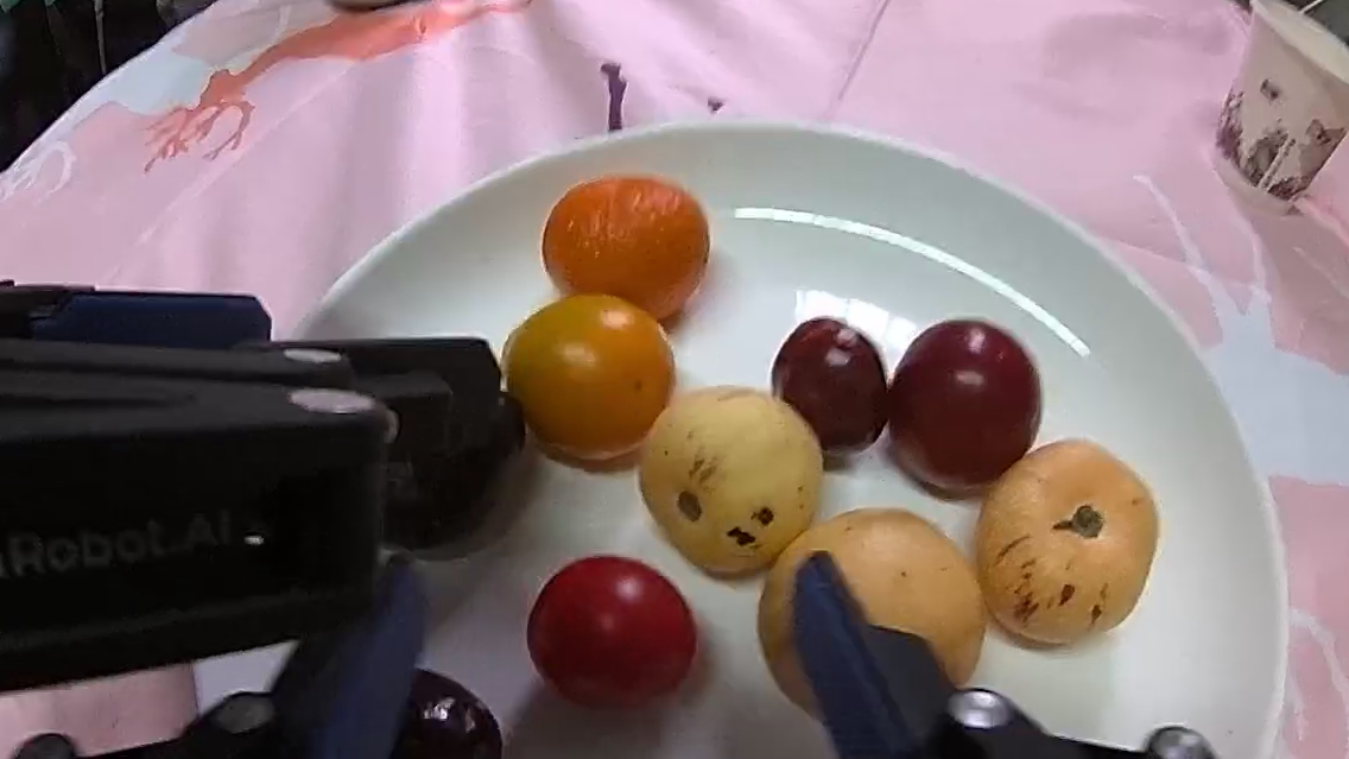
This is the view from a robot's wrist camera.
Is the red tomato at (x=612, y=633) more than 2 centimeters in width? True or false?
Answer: True
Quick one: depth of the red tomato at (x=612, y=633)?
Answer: 12.8 centimeters
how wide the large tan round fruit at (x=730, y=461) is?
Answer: 3.7 centimeters
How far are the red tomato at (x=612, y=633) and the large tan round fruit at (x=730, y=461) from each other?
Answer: 4.0 centimeters
